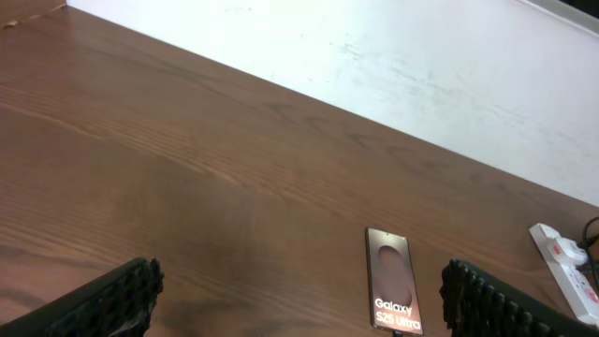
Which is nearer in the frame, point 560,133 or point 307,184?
point 307,184

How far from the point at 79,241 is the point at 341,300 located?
0.34m

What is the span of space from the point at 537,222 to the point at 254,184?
2.267 feet

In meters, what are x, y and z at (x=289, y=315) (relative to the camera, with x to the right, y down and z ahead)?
(-0.016, 0.186, 0.385)

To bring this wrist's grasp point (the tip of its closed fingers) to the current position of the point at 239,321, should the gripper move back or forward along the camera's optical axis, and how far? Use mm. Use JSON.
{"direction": "forward", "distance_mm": 265}

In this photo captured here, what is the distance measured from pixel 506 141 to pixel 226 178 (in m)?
0.72

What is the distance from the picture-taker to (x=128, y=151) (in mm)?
473

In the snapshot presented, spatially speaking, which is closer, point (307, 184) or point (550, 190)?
point (307, 184)

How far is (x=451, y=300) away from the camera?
93mm

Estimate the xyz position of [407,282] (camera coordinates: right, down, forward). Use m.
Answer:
(0.164, 0.176, 0.471)

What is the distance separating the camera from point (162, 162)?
480 millimetres

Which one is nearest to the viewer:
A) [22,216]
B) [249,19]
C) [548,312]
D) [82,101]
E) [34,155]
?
[548,312]

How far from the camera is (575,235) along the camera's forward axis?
742 millimetres

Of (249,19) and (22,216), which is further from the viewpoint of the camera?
(249,19)

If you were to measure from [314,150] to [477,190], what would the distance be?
426 millimetres

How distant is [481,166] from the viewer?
81.9 cm

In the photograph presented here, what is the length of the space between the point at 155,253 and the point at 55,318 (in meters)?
0.36

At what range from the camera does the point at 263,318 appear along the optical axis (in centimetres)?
37.2

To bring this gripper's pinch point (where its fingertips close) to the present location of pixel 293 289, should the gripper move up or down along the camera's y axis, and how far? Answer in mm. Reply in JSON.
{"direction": "down", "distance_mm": 129}

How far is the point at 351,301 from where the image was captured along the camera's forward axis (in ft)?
1.40

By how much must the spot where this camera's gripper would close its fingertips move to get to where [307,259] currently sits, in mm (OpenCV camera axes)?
(9, 100, 353)

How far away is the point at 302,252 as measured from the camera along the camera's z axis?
45.4 centimetres

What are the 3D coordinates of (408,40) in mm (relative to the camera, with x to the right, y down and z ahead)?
(230, -278, 653)

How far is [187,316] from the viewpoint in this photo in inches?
13.64

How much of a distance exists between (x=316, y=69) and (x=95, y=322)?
70.7 centimetres

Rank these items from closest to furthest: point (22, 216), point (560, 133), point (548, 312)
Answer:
point (548, 312)
point (22, 216)
point (560, 133)

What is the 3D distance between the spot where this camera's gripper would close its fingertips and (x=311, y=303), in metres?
0.34
